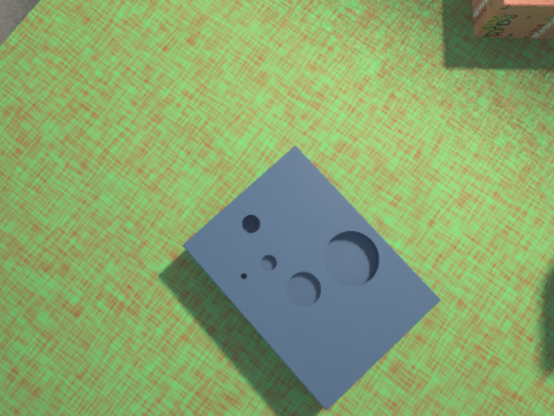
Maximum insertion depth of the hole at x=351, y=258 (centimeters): 0.8
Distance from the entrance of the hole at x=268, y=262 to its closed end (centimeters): 0.4
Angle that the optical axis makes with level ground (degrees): 82
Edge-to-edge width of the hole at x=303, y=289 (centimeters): 2.6
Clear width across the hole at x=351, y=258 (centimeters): 4.2
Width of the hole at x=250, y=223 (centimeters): 1.4
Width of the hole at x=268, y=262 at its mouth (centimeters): 1.2
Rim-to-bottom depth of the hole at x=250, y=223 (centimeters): 1.1
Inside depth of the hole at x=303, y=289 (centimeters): 0.4
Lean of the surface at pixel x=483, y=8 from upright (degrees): 0
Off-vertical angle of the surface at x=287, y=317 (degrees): 90
